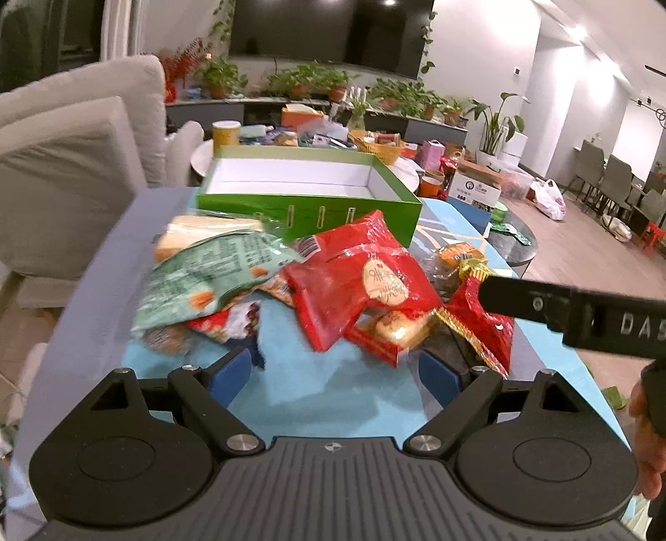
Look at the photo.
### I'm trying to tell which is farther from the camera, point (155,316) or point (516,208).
point (516,208)

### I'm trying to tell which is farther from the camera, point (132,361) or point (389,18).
point (389,18)

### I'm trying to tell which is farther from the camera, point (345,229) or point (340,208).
point (340,208)

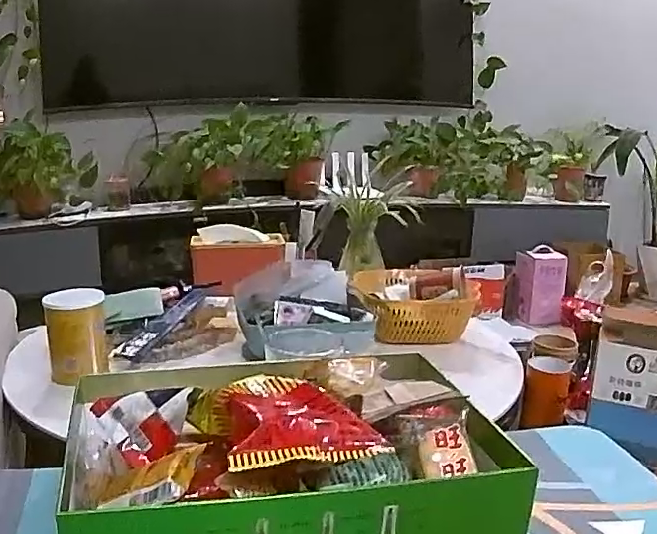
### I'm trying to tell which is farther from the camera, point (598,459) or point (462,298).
point (462,298)

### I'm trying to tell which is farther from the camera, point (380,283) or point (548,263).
point (548,263)

